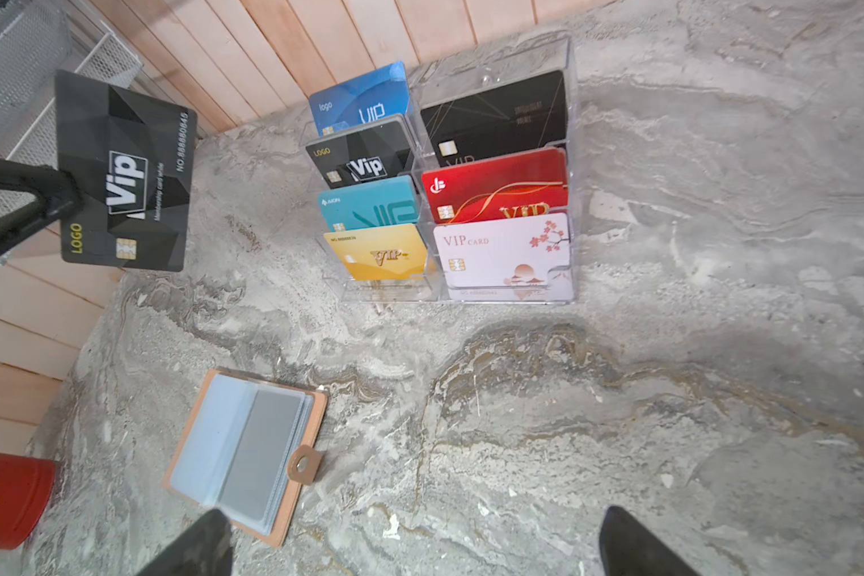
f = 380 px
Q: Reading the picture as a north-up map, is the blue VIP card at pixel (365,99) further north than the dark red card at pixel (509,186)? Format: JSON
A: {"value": "yes"}
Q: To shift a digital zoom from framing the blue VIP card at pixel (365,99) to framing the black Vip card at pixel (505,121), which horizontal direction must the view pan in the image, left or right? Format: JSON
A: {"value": "right"}
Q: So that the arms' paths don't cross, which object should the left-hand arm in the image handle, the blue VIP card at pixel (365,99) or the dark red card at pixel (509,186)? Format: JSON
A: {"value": "the blue VIP card"}
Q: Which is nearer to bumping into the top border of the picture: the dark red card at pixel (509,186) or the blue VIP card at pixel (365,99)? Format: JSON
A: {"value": "the blue VIP card"}
